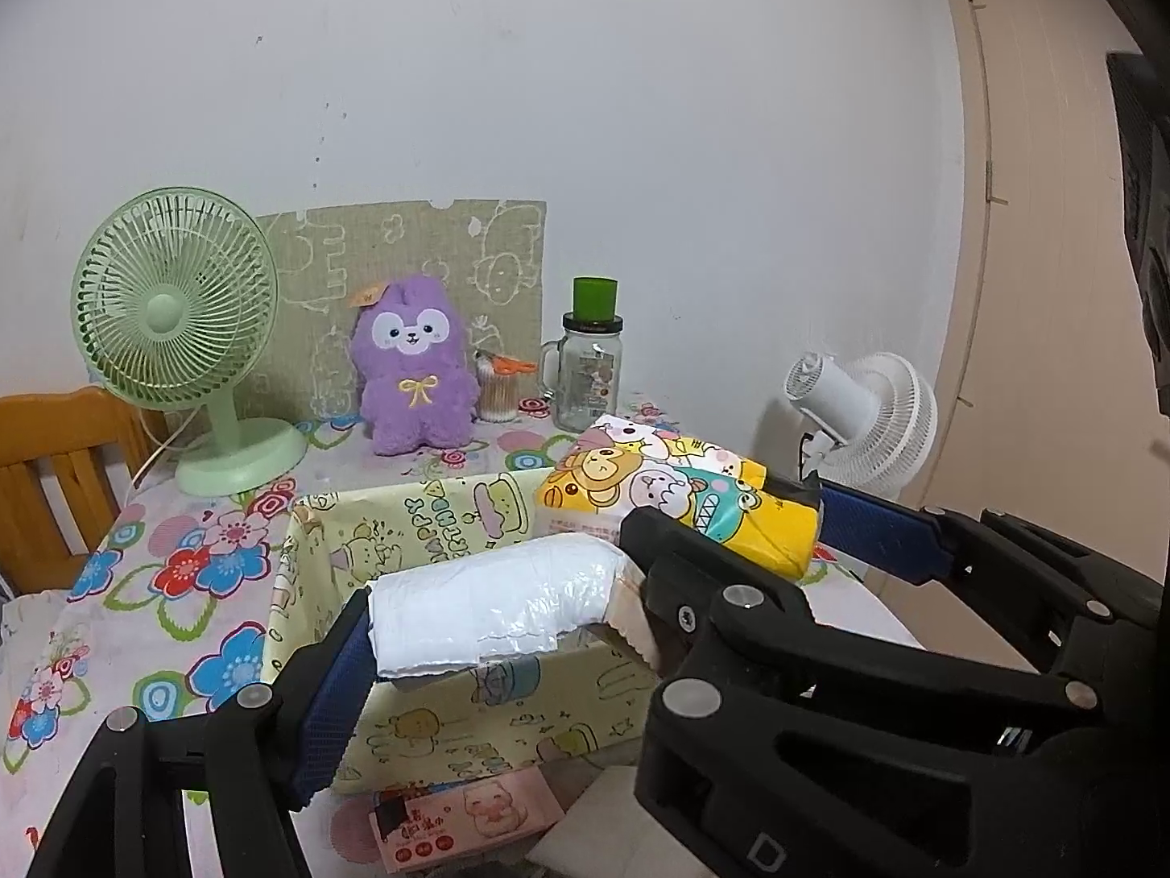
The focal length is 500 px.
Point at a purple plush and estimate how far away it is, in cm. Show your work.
Location: (407, 343)
Edge pixels: (362, 374), (464, 356)
Apparent size = sqrt((464 - 362)^2 + (374 - 356)^2) = 104 px
Actual size ≈ 12.1 cm
Distance = focal length * actual size / apparent size = 500 * 12.1 / 104 = 58.2 cm
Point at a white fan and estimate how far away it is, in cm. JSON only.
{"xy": [872, 409], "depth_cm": 67.2}
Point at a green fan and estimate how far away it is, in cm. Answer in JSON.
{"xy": [174, 282], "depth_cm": 32.1}
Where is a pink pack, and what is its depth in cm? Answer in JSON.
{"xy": [478, 816], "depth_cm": 19.7}
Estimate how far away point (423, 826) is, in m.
0.190
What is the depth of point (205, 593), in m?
0.332
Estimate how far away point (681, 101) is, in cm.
55.7
